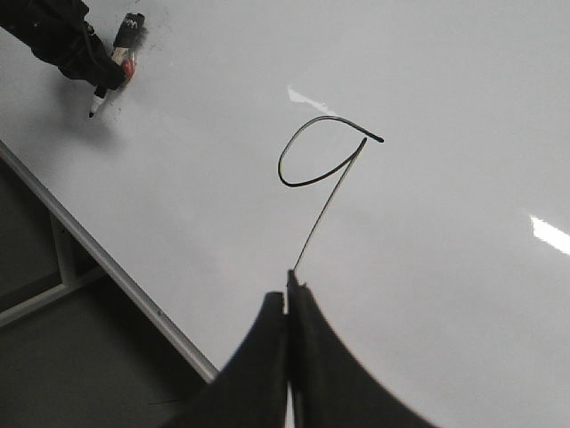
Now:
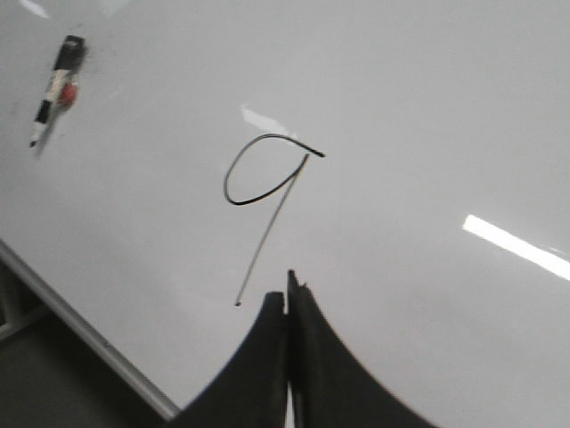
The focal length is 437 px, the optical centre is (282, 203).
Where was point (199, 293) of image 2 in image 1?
[249, 272]
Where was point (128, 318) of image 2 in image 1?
[181, 291]
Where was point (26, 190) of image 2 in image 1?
[85, 162]
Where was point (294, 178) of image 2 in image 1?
[350, 162]
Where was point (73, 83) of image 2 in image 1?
[131, 60]
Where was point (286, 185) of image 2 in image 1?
[342, 168]
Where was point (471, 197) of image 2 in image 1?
[542, 191]
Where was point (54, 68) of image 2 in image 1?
[113, 44]
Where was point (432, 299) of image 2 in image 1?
[492, 294]
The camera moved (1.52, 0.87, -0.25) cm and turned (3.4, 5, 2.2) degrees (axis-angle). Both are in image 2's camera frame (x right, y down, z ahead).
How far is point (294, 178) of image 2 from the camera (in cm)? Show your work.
In image 1: (350, 162)
Lens distortion: small
Without the rotation = (350, 162) rotated by (-3.4, -5, -2.2) degrees = (310, 187)
Disparity in x = 310 - 294 = 16 px
Pixels from centre = 310 - 282 = 28 px
Depth = (focal length * move right - pixels from centre * move ahead) / disparity = (437 * 1.52 - 28 * (-0.25)) / 16 = (664.24 - (-7)) / 16 = 671.24 / 16 = 42.0 cm
